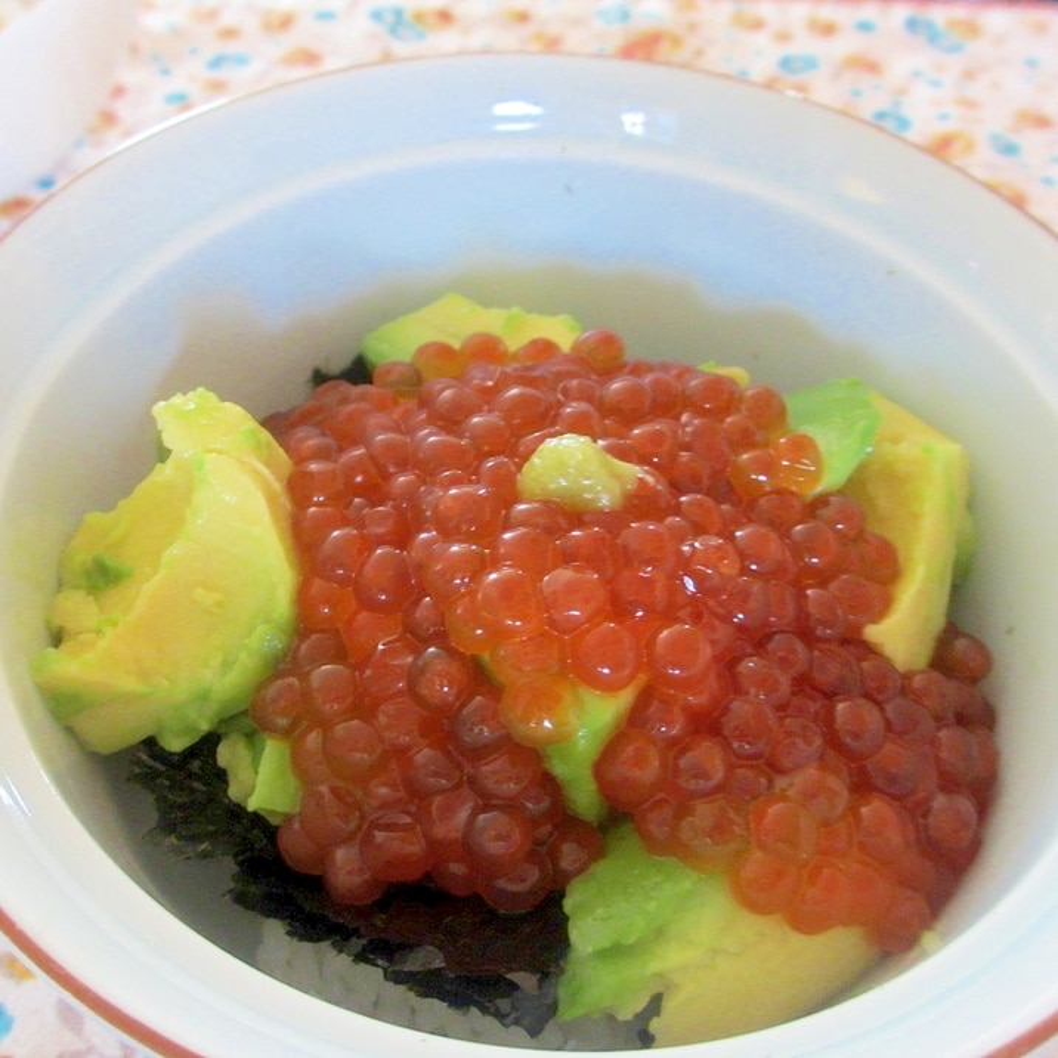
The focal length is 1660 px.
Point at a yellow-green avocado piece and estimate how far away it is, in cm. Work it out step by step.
Location: (176, 587)
Opposite edges: (105, 749), (250, 415)
Size in pixels = √((250 - 105)² + (749 - 415)²) = 364 px
Real size ≈ 3.7 cm
Distance from the camera = focal length × real size / size in pixels = 1660 × 3.7 / 364 = 16.9 cm
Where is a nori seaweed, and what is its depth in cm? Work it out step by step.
Location: (362, 934)
Opposite edges: (129, 777), (554, 999)
Size in pixels = √((554 - 129)² + (999 - 777)²) = 479 px
Real size ≈ 4.9 cm
Distance from the camera = focal length × real size / size in pixels = 1660 × 4.9 / 479 = 17.0 cm
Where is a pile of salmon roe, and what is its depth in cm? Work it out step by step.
Location: (606, 621)
Opposite edges: (299, 520), (984, 798)
Size in pixels = √((984 - 299)² + (798 - 520)²) = 739 px
Real size ≈ 7.4 cm
Distance from the camera = focal length × real size / size in pixels = 1660 × 7.4 / 739 = 16.6 cm
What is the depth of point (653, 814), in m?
0.162
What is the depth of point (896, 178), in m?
0.203
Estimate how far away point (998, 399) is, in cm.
19.2
